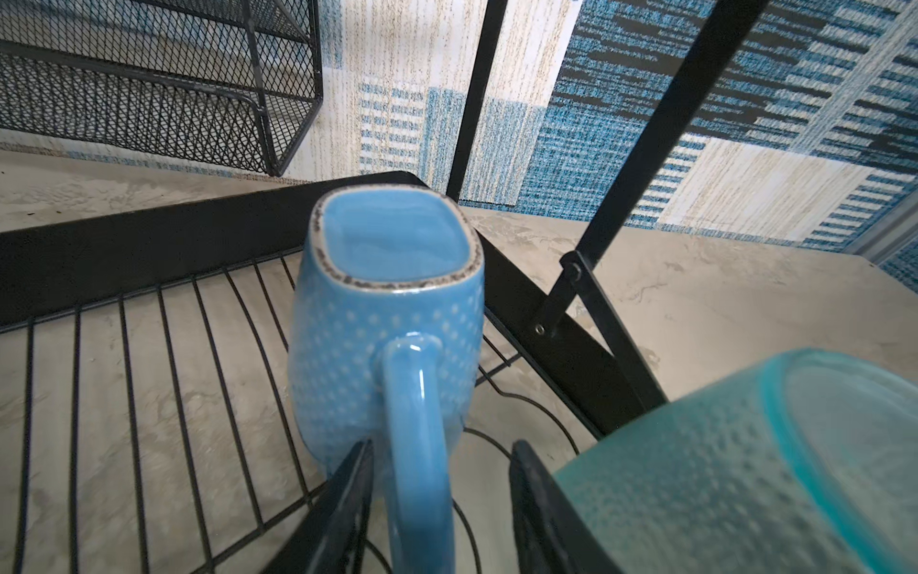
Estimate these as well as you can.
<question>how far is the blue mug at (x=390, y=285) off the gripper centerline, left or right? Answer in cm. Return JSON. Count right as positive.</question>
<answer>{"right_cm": -1.4}</answer>
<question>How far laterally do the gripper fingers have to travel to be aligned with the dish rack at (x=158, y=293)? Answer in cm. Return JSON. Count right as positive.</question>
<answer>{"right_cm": -17.4}</answer>
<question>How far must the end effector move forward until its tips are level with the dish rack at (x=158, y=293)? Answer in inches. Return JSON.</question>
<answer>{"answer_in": 4.3}</answer>
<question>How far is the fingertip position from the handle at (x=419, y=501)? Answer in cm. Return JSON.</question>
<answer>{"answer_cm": 1.6}</answer>
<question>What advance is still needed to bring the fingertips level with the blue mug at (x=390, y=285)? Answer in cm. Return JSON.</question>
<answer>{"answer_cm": 0.9}</answer>
